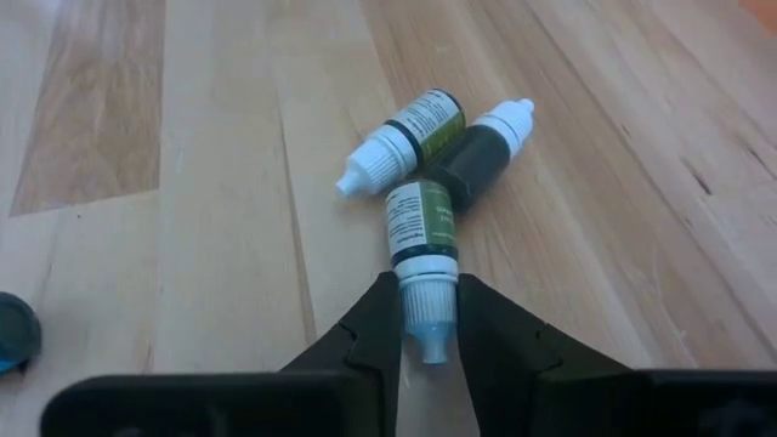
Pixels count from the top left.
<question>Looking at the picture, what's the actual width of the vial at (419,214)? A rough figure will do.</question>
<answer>16 millimeters, roughly.</answer>
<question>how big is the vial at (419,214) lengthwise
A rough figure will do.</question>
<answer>My estimate is 48 millimeters.</answer>
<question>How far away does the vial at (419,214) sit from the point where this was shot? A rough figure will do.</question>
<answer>107 millimeters.</answer>
